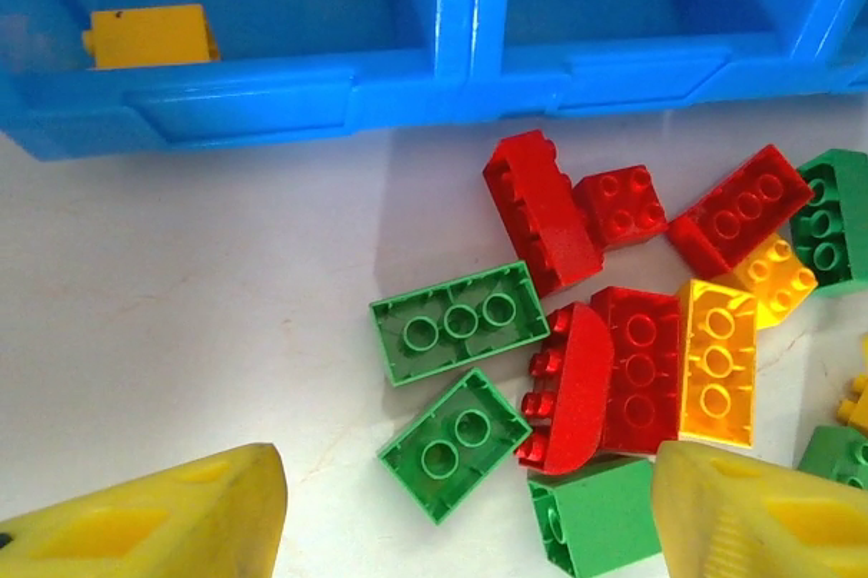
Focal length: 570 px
- Is the long green brick at <838, 235> situated farther than 60 cm from the tips of the gripper's fingers, straight-line? Return JSON.
- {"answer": false}
- Answer right or left: which side of the yellow square brick at <169, 35> is the gripper on in the image? Return JSON.
- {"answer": "right"}
- With the long green brick at <838, 235> as the fixed target, is the yellow square brick at <169, 35> moved down or up in the image? Return JSON.
- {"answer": "down"}
